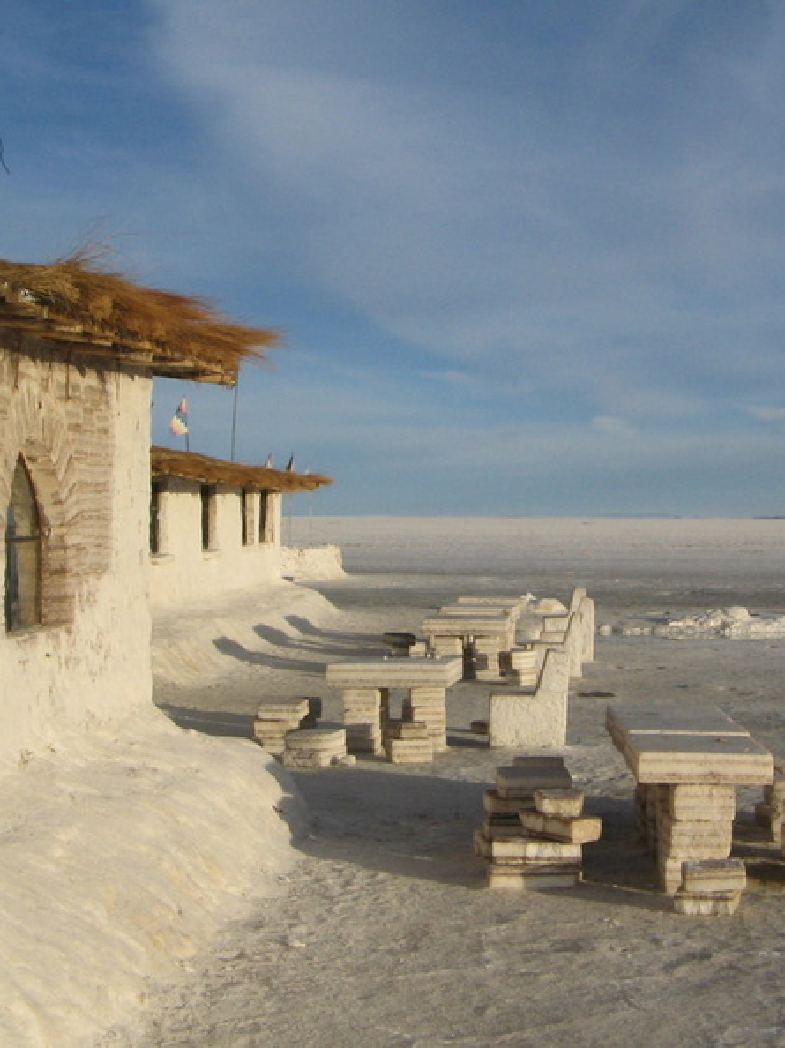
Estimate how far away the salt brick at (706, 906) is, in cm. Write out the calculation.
Edge pixels: (672, 904), (739, 904)
Actual size ≈ 38.0 cm
Size in the image = 739 - 672 = 67 px
Focal length ≈ 1220 px
Depth = focal length · actual size / size in the image = 1220 · 38.0 / 67 = 691.9 cm
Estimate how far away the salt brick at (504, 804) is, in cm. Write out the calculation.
Edge pixels: (482, 804), (532, 804)
Actual size ≈ 32.3 cm
Size in the image = 532 - 482 = 50 px
Depth = focal length · actual size / size in the image = 1220 · 32.3 / 50 = 788.1 cm
